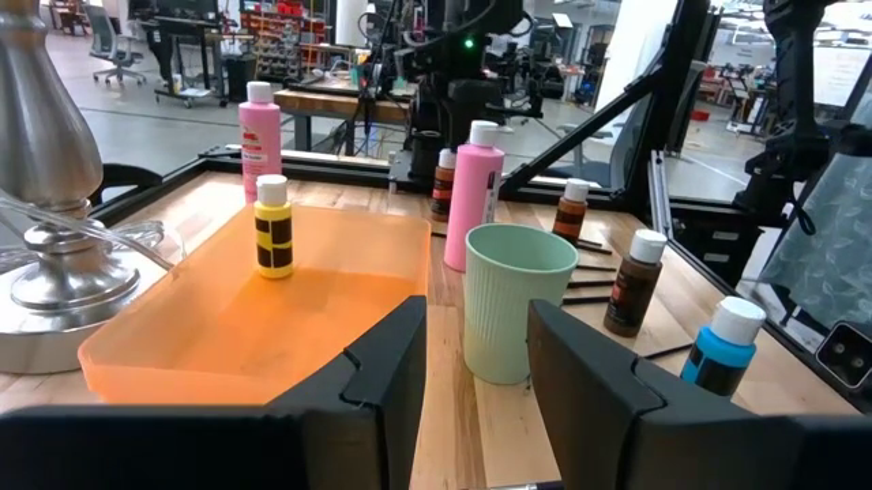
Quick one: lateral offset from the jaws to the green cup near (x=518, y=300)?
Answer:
right: 1.8 inches
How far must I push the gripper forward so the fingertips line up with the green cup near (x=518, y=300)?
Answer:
about 7.4 inches
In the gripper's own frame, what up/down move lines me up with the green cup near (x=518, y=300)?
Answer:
down: 3.4 inches
